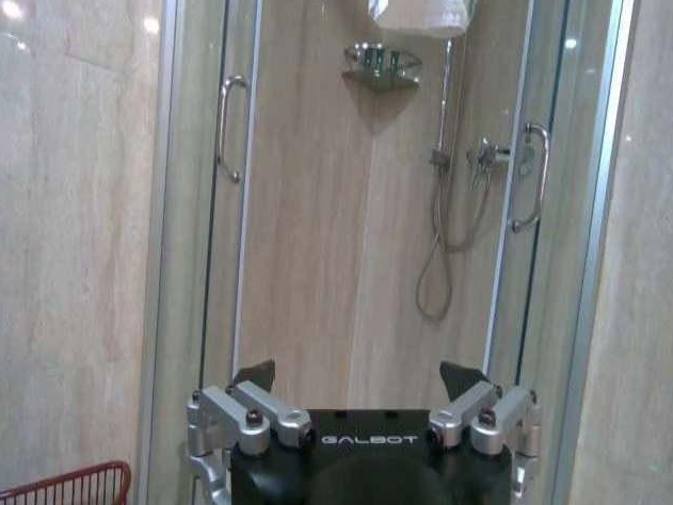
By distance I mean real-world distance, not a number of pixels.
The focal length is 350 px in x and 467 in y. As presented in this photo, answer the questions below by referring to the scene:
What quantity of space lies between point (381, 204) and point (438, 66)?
0.394m

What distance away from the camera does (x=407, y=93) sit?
121.3cm

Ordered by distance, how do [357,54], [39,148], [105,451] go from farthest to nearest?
[357,54], [105,451], [39,148]

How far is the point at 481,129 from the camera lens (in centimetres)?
103.3

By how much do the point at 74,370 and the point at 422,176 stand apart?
106.3cm

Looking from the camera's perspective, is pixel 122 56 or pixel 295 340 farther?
pixel 295 340

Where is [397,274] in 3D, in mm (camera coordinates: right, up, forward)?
(216, -57, 1222)

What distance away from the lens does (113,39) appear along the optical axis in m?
0.812

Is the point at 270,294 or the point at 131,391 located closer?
the point at 131,391

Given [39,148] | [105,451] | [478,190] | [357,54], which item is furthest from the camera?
[357,54]

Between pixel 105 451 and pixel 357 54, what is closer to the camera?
pixel 105 451

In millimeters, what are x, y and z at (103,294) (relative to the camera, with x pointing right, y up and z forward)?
(-570, -77, 847)

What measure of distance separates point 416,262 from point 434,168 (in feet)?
0.783

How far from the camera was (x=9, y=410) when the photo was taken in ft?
2.532

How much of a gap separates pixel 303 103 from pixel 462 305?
26.62 inches

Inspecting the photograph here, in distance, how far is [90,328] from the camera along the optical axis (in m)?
0.839

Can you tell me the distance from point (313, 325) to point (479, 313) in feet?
1.811

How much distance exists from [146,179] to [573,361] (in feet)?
3.683

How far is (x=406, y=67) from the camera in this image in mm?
1169

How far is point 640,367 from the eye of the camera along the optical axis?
2.504 feet

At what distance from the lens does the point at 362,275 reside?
1.327 m

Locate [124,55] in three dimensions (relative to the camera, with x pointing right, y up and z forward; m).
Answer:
(-0.506, 0.352, 0.827)

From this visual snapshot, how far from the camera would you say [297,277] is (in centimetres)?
115.8
